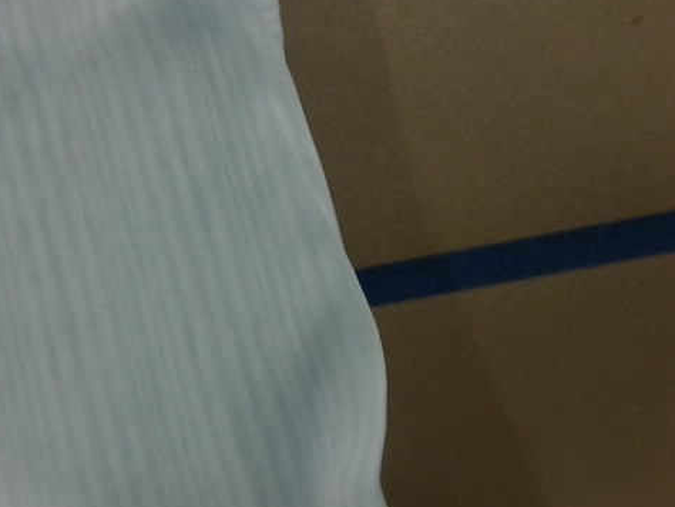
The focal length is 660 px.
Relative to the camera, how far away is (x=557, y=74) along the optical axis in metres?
0.16

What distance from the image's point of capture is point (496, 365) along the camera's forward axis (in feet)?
0.54

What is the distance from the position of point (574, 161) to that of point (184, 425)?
0.11 meters

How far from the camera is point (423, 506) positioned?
16.6 centimetres

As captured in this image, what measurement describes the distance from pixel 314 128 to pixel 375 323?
50 millimetres

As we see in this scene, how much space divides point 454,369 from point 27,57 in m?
0.13

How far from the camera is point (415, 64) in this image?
162 millimetres

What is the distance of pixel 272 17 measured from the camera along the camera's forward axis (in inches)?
5.91

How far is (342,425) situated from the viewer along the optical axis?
15.7cm

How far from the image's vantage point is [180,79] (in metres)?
0.15

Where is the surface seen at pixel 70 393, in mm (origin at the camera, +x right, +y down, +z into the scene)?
(-64, 34, 157)

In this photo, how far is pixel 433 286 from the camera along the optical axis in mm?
164

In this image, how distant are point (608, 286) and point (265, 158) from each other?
0.09 m

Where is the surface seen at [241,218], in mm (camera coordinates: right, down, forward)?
(-23, -8, 155)

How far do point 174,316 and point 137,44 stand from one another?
0.07m

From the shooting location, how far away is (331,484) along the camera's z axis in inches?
6.16

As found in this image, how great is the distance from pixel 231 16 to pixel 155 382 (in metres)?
0.09

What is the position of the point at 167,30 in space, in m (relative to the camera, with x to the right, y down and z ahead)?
(-0.040, -0.053, 0.151)
